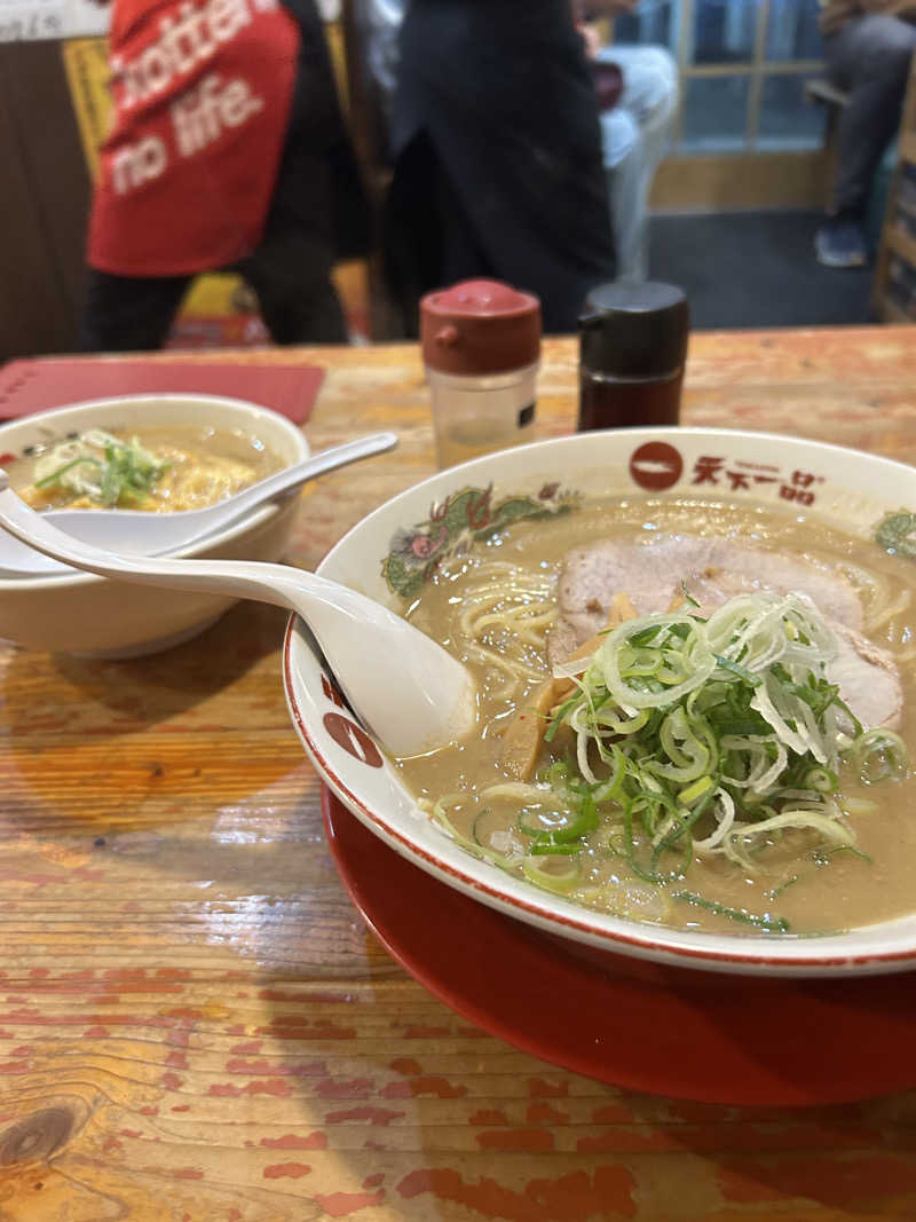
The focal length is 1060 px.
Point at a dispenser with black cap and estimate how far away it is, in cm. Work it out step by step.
Position in the image: (632, 354)
Edge pixels: (618, 427), (646, 281)
Size in the image = √((646 − 618)² + (427 − 281)²) = 149 px
Actual size ≈ 7.4 cm
Distance from the camera = focal length × actual size / size in the image = 1060 × 7.4 / 149 = 52.6 cm
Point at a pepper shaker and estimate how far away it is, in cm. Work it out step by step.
Position in the image: (481, 365)
Edge pixels: (476, 456), (481, 280)
Size in the image = √((481 − 476)² + (456 − 280)²) = 176 px
Actual size ≈ 8.9 cm
Distance from the camera = focal length × actual size / size in the image = 1060 × 8.9 / 176 = 53.6 cm
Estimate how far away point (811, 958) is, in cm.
28.6
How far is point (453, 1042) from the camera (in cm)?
34.5
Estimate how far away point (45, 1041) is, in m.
0.35
